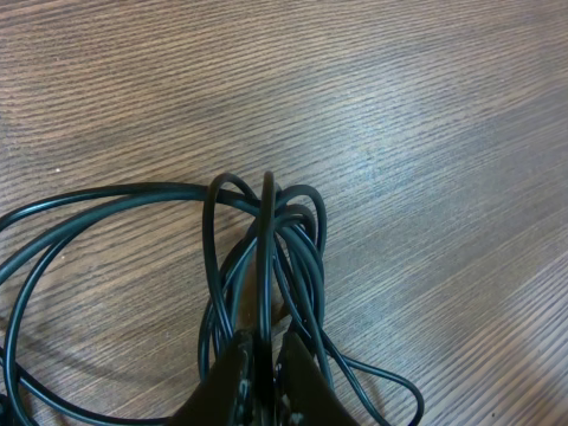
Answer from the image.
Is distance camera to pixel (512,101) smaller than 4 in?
no
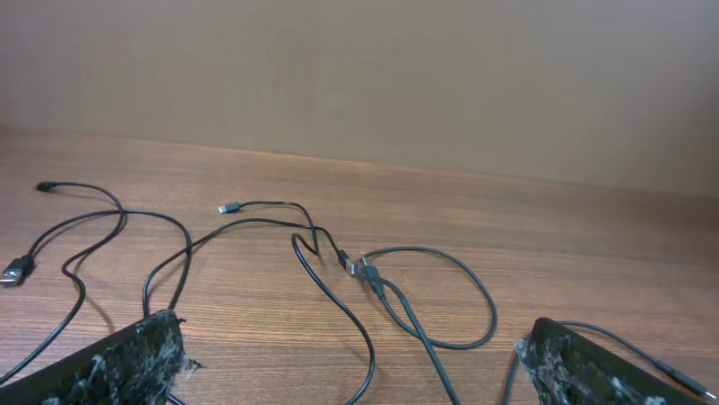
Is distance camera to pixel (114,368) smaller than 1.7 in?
no
